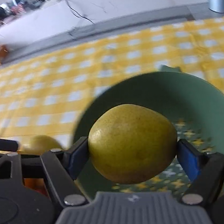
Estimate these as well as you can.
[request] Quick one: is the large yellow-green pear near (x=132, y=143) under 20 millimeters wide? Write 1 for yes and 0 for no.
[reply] 0
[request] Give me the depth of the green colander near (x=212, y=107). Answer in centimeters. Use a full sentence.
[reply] The distance from the camera to the green colander near (x=212, y=107) is 24 centimeters.
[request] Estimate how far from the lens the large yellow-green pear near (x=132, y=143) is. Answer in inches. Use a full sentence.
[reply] The camera sees the large yellow-green pear near (x=132, y=143) at a depth of 5 inches.
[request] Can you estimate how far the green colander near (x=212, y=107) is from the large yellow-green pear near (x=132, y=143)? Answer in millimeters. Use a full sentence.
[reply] The large yellow-green pear near (x=132, y=143) and the green colander near (x=212, y=107) are 165 millimeters apart.
